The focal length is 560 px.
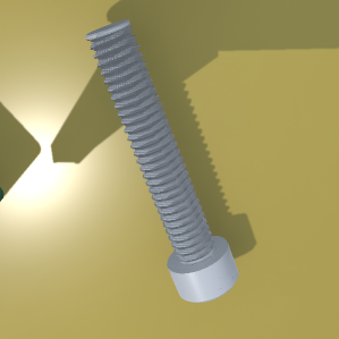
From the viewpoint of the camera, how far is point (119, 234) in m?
0.17

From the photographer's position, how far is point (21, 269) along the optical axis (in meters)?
0.18

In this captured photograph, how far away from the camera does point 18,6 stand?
0.15 m

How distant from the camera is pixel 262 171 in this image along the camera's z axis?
0.16 meters

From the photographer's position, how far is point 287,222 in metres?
0.17

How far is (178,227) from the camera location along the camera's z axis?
0.501ft

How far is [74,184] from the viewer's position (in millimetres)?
167

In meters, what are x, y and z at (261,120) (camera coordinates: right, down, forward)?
(0.025, -0.013, 0.154)

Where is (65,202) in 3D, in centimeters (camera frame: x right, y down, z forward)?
(-3.1, 1.0, 17.0)

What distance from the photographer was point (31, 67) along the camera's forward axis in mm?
155

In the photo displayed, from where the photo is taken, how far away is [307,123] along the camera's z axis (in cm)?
15.3

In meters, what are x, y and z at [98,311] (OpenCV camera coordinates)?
(-0.023, 0.046, 0.184)
